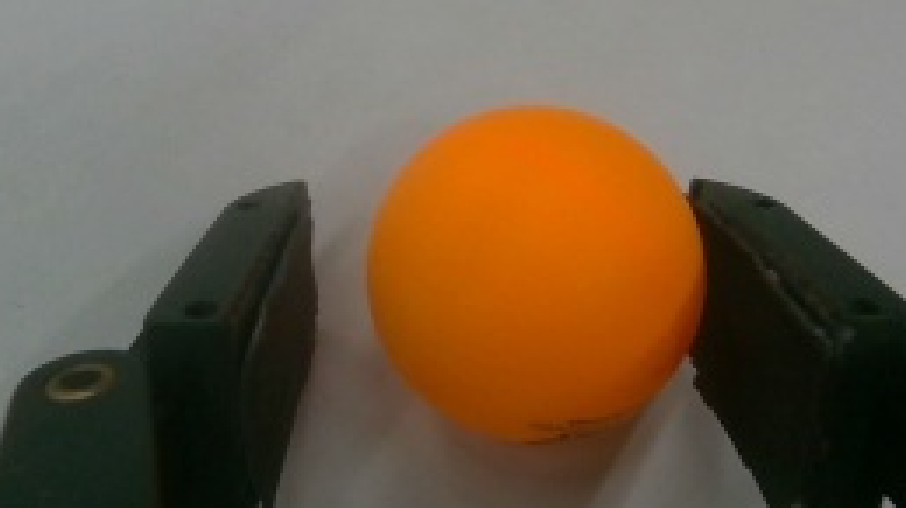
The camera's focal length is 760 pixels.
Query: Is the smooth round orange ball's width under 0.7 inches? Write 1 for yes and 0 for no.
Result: 0
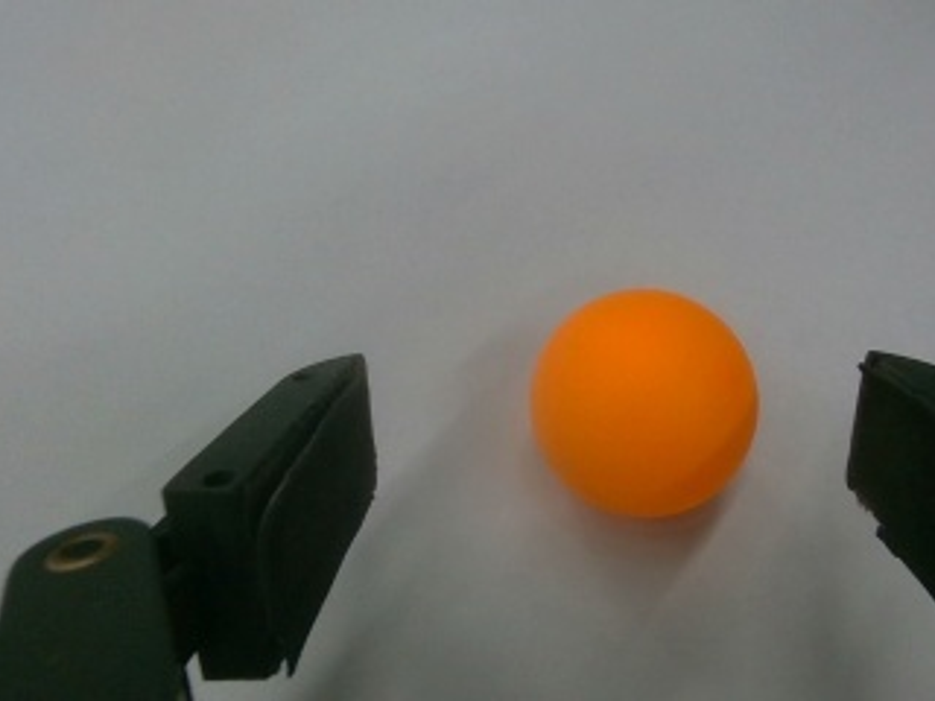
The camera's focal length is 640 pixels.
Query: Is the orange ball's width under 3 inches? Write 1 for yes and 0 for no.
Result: 1
